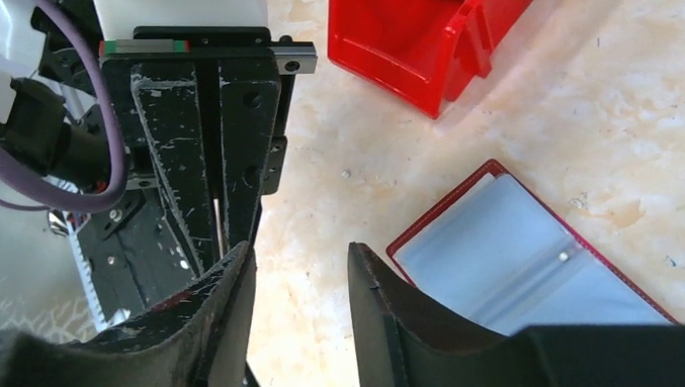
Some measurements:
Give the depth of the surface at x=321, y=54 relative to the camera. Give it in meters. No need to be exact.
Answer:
Maybe 0.42 m.
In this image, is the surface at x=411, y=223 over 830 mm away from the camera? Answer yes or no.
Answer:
No
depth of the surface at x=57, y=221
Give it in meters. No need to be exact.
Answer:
The camera is 0.52 m from the surface at x=57, y=221.
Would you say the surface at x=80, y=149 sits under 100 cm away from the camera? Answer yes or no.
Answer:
Yes
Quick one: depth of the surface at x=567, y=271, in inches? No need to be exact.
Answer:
The depth is 11 in.
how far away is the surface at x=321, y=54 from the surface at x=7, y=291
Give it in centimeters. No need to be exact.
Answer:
Just about 49 cm.
